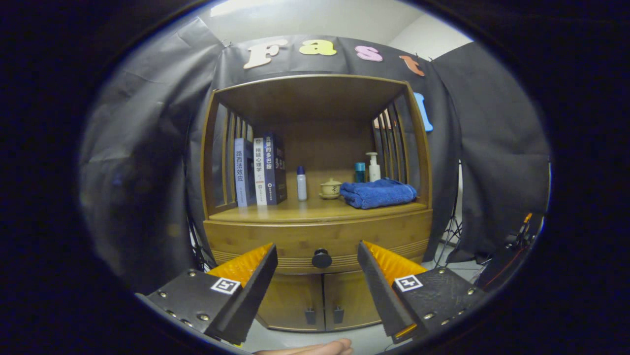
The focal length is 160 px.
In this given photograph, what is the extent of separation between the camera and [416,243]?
0.32 m

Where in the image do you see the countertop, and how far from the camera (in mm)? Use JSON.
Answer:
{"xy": [305, 211], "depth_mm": 389}

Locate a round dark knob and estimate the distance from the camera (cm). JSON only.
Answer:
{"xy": [321, 258], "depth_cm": 26.3}

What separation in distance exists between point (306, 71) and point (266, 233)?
80.5 cm

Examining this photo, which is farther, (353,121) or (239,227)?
(353,121)

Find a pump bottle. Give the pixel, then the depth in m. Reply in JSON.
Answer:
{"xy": [374, 167], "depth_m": 0.587}

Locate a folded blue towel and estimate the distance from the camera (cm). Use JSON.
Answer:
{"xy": [377, 193], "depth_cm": 36.3}

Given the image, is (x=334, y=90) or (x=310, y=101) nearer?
(x=334, y=90)

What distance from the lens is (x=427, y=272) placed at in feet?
0.22

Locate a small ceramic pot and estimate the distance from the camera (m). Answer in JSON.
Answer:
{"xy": [330, 189], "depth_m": 0.551}

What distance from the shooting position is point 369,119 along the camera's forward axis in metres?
0.63

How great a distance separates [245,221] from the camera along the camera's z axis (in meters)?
0.32

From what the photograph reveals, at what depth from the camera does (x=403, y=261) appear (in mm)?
97

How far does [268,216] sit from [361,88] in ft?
1.50

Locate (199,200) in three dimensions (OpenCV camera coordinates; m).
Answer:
(-0.534, 0.086, 0.576)

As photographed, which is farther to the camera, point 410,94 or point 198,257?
point 198,257

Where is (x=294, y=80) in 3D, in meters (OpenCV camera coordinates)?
(-0.061, -0.300, 0.325)

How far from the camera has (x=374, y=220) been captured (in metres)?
0.31

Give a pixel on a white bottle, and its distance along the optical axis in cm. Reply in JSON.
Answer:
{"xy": [301, 183], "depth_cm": 56.1}

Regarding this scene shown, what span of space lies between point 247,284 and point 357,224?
0.870ft

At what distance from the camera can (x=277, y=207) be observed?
0.44 metres

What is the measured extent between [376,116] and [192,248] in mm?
1105

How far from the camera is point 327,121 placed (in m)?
0.65
